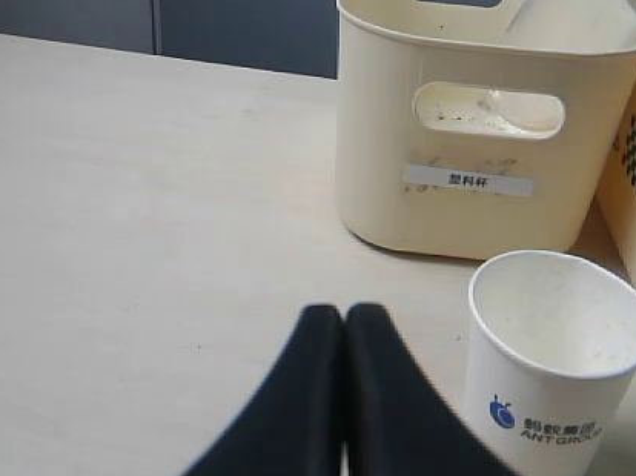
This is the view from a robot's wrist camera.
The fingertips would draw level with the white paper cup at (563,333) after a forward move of 8.0 in.
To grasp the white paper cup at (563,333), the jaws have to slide right.
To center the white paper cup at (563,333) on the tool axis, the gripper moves 4.2 in to the right and 5.1 in down.
